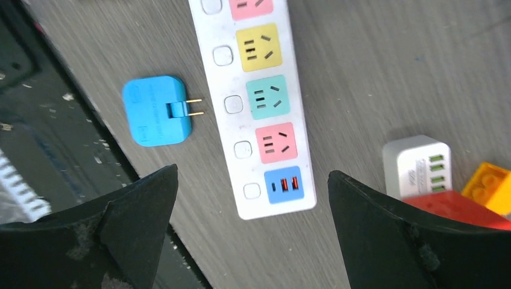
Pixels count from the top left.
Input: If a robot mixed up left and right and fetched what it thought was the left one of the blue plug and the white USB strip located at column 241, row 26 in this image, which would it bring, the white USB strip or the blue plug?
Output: the white USB strip
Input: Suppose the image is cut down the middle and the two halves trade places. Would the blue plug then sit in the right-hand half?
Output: yes
